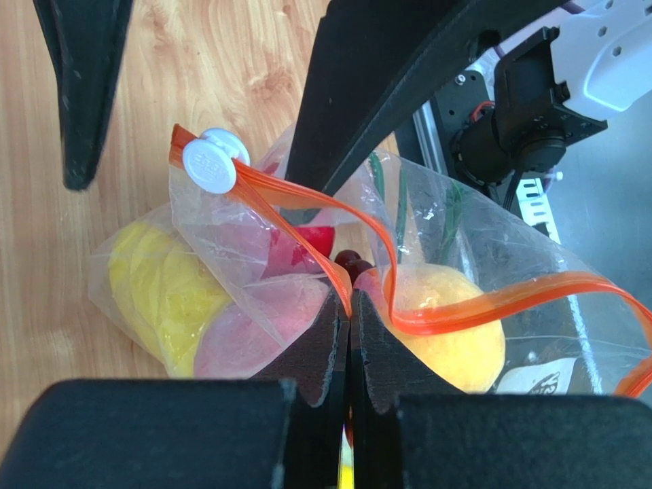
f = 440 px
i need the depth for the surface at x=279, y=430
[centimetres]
3
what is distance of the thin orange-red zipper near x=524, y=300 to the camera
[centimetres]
17
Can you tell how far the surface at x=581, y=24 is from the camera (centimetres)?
29
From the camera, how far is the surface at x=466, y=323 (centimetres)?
18
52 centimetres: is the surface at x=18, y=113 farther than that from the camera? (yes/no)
no
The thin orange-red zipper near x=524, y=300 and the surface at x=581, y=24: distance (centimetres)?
23
